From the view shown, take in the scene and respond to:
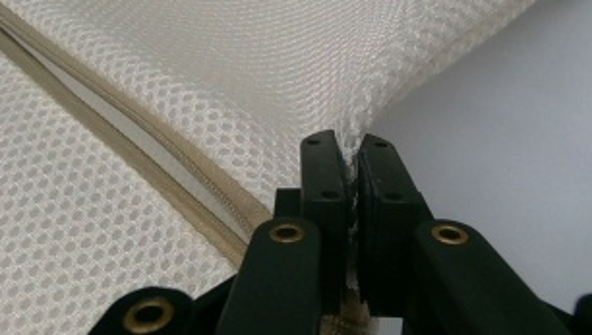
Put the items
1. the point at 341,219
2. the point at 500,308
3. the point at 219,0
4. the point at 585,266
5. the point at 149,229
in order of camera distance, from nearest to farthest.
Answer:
1. the point at 500,308
2. the point at 341,219
3. the point at 149,229
4. the point at 585,266
5. the point at 219,0

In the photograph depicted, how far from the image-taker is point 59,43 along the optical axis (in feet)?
0.524

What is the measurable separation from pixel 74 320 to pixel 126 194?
0.109 feet

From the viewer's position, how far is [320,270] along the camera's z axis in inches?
2.61

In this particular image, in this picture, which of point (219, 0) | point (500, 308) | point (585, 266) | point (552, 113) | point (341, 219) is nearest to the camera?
point (500, 308)

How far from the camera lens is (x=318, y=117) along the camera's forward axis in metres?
0.155

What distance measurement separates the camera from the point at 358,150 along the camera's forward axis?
0.102 m

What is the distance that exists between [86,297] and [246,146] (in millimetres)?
54

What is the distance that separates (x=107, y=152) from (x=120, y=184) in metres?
0.014

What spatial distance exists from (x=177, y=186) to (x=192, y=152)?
10mm

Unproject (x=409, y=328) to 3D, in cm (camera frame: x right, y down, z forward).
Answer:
(2.0, 2.9, 7.6)

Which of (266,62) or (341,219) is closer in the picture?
(341,219)

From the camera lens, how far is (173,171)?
0.389ft

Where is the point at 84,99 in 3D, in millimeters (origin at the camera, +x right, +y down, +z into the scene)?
(-72, -23, 143)

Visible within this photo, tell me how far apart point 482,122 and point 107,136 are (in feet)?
0.469

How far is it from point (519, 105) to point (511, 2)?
4.5 centimetres

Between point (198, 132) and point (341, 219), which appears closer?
point (341, 219)

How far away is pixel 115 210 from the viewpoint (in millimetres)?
115

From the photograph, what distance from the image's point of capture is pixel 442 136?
0.172 m

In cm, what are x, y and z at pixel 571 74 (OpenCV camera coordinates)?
(12.0, -4.0, 17.8)

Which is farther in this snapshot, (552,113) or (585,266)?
(552,113)

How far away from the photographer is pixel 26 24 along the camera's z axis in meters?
0.168

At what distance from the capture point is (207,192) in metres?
0.112
